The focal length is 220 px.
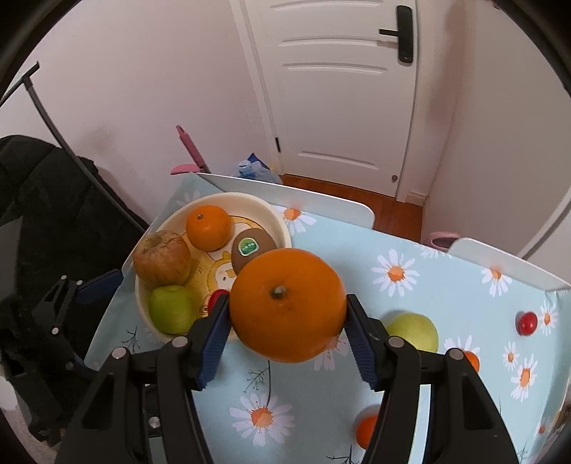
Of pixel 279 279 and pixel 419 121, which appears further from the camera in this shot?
pixel 419 121

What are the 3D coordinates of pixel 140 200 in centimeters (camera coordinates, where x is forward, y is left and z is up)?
(64.8, 52.0, 15.3)

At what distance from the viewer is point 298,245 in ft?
0.848

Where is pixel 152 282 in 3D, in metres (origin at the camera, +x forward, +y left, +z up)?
(0.201, 0.144, -0.041)

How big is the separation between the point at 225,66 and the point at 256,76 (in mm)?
203

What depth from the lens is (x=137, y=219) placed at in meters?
0.565

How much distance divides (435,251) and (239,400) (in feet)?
0.886

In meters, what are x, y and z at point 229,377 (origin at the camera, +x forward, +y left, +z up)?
(0.186, 0.057, -0.135)

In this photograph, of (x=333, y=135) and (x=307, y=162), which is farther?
(x=307, y=162)

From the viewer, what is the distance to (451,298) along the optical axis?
18.6 centimetres

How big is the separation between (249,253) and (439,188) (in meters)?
1.036

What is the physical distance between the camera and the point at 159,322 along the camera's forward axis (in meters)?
0.182

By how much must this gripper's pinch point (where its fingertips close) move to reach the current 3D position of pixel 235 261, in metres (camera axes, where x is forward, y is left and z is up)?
(0.086, 0.052, 0.019)

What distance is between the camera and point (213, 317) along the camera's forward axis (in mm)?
93

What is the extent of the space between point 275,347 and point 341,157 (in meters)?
1.241

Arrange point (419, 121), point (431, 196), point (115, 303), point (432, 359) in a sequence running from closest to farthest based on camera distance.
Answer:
point (432, 359) → point (115, 303) → point (419, 121) → point (431, 196)

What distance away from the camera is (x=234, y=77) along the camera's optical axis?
81.5 centimetres

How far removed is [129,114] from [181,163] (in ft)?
1.040

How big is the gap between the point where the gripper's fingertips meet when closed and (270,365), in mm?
103

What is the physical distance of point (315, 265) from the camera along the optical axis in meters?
0.101

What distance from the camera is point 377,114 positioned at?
83.9cm

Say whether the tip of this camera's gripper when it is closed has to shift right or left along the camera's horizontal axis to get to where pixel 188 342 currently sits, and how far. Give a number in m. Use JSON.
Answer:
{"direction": "left", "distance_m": 0.040}

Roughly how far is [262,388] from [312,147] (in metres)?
1.248

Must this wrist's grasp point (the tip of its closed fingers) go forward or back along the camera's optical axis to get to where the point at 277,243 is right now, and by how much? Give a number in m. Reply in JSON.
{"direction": "forward", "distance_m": 0.107}

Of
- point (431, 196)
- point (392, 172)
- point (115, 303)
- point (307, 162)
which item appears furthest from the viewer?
point (307, 162)

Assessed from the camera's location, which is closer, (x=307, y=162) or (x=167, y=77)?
(x=167, y=77)

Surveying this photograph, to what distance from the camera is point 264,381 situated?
0.592ft
